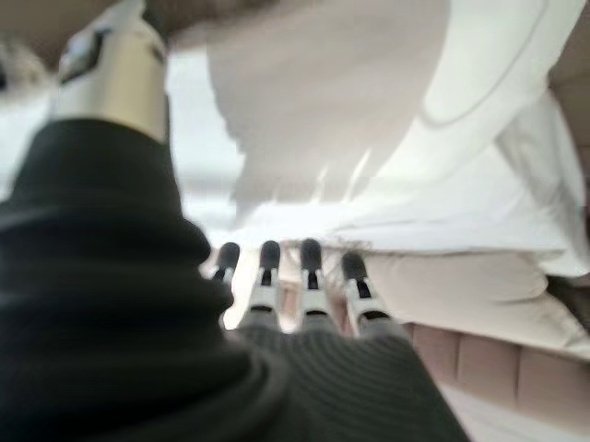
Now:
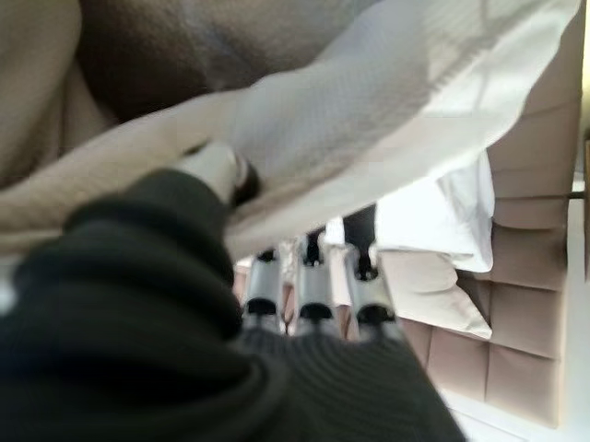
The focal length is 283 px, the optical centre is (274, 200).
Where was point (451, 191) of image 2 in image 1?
[524, 169]
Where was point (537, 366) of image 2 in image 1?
out of view
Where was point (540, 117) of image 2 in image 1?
out of view
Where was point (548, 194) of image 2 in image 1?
out of view
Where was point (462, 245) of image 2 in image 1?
[547, 237]
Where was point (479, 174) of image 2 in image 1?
[559, 150]
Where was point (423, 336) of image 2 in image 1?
[510, 358]
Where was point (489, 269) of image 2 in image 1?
[587, 270]
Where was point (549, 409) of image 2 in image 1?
out of view
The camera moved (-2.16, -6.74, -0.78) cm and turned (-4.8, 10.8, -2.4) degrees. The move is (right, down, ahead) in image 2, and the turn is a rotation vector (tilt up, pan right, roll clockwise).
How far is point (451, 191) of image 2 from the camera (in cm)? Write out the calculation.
In image 1: (524, 169)
Lens distortion: too large to triangulate
Estimated depth ≈ 57.7 cm
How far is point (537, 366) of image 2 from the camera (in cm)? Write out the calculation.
In image 1: out of view, so can't triangulate
Estimated depth ≈ 84.8 cm
